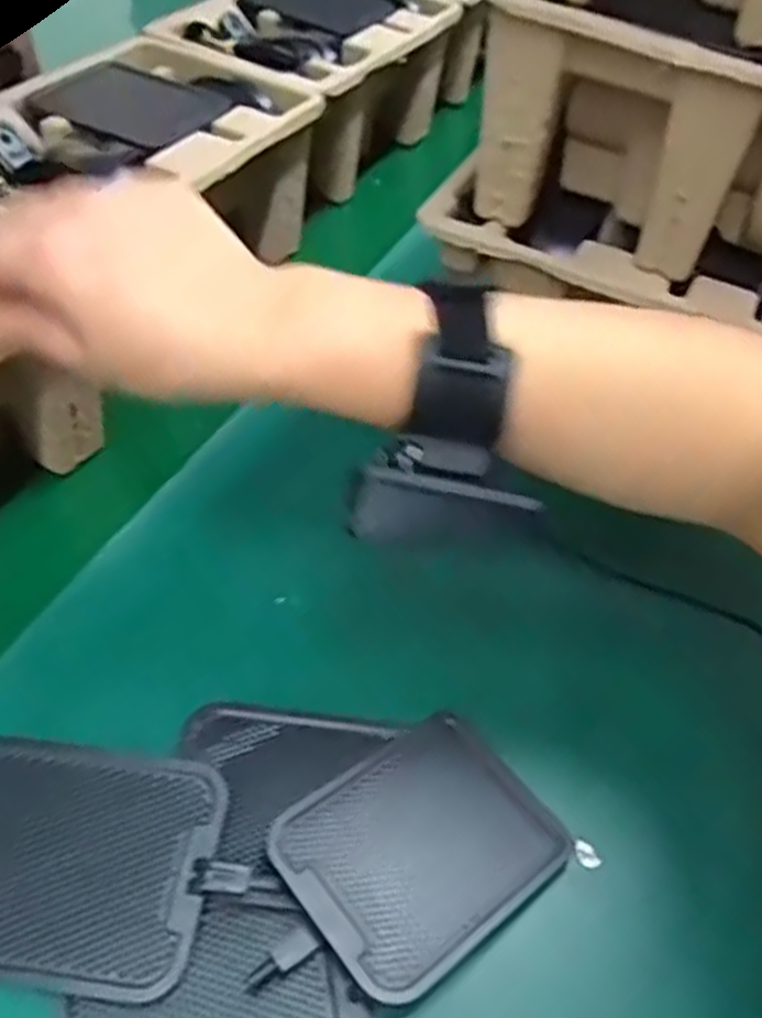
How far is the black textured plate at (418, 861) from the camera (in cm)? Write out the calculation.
Edges: (321, 936), (507, 766)
True size ≈ 9.7 cm
Size in pixels = √((507 - 321)² + (936 - 766)²) = 252 px
Focal length ≈ 870 px
Depth = focal length × true size / size in pixels = 870 × 9.7 / 252 = 33.5 cm
